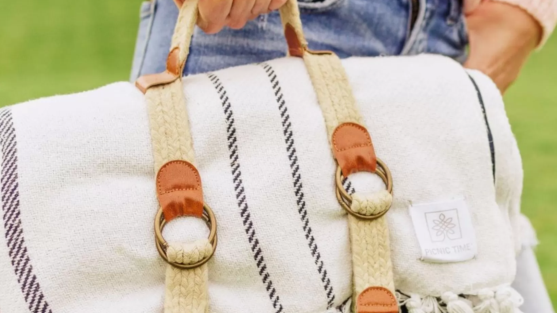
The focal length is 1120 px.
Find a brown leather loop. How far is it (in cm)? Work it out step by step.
Pixel: (179, 189)
Opposite edges: (173, 159), (185, 215)
Apparent span = √((185 − 173)² + (215 − 159)²) = 57 px
True span ≈ 4.1 cm
Distance = focal length × true span ÷ apparent span = 1120 × 4.1 ÷ 57 = 80.6 cm
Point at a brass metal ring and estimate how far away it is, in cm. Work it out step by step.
Pixel: (164, 245)
Opposite edges: (156, 241), (216, 233)
Apparent span = √((216 − 156)² + (241 − 233)²) = 61 px
True span ≈ 4.4 cm
Distance = focal length × true span ÷ apparent span = 1120 × 4.4 ÷ 61 = 80.8 cm
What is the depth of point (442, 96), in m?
0.896
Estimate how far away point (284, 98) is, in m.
0.875
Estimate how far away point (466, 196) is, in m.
0.882
